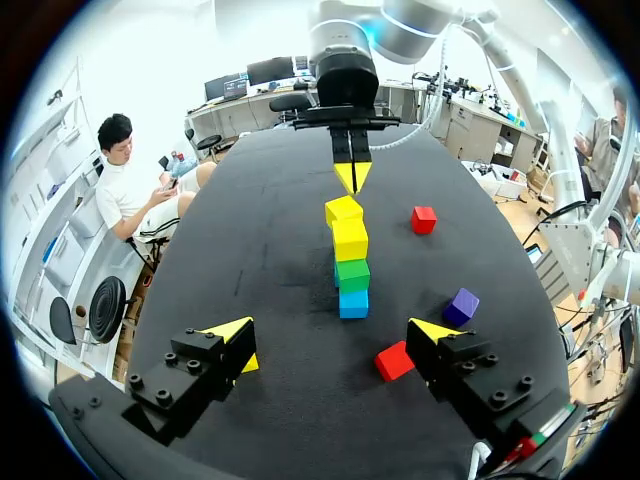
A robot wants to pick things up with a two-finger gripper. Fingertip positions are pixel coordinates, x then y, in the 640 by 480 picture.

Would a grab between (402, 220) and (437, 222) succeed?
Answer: Yes

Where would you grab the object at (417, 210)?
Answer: [[406, 213], [438, 234]]

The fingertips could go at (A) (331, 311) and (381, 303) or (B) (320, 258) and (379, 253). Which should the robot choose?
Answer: B

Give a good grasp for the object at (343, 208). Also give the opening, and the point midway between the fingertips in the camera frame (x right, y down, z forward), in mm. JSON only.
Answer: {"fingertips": [[324, 255], [373, 248]], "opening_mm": 53, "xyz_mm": [20, 7, 219]}

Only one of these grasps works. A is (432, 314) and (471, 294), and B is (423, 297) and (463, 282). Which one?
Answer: A

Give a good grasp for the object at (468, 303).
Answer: [[431, 310], [480, 308]]

